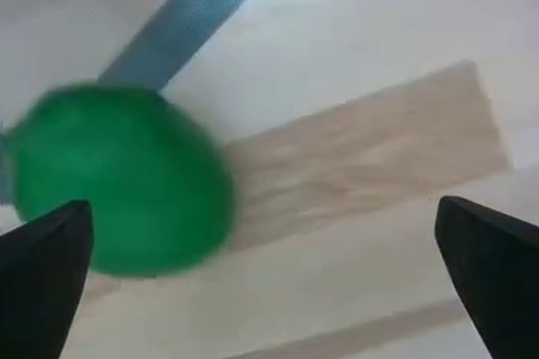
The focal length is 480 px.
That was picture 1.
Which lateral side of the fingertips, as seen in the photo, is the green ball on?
left
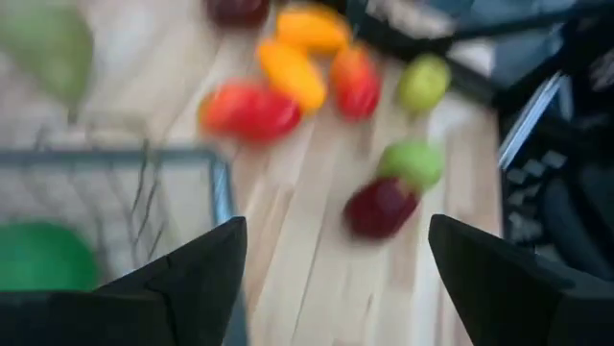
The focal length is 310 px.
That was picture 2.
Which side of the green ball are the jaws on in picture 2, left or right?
left
